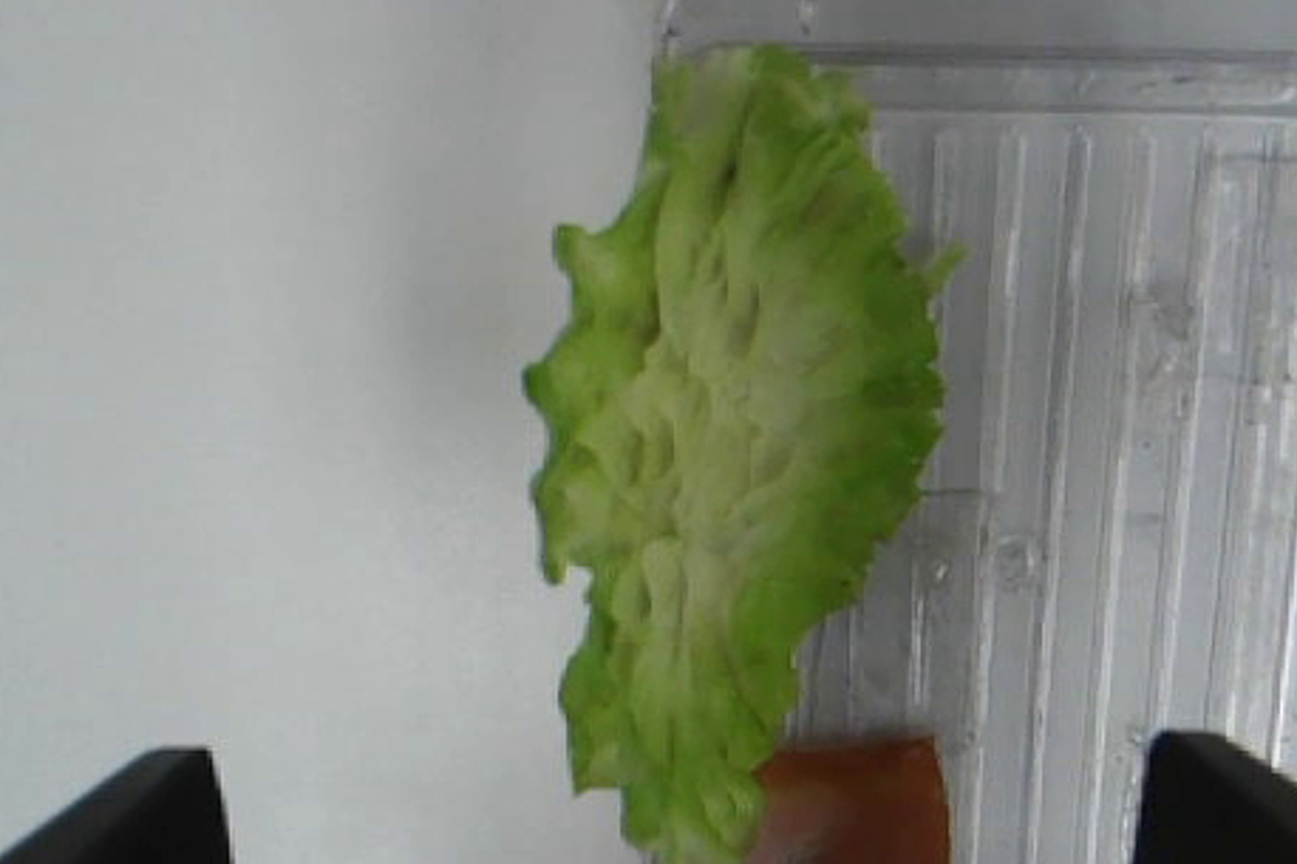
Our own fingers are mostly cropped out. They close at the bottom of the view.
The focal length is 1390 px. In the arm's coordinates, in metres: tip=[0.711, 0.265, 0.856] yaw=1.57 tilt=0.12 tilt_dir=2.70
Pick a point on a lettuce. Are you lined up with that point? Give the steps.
Lettuce: at (740, 446)
Where the gripper would land: (649, 630)
Offset right in the image ≈ 0.016 m
Offset up in the image ≈ 0.011 m
Image right, in the arm's axes = (cos(yaw), sin(yaw)) = (cos(1.57), sin(1.57)) = (0.001, 1.000)
Image up, in the arm's axes = (-sin(yaw), cos(yaw)) = (-1.000, 0.001)
Move = offset right × image right + offset up × image up = 0.016 × (0.001, 1.000) + 0.011 × (-1.000, 0.001) = (-0.011, 0.016) m
New position = tip + move = (0.711, 0.265) + (-0.011, 0.016) = (0.700, 0.281) m
Distance to move = √((-0.011)² + 0.016²) = 0.019 m
Lined up (within 0.02 m)? 0.019 < 0.02, so yes
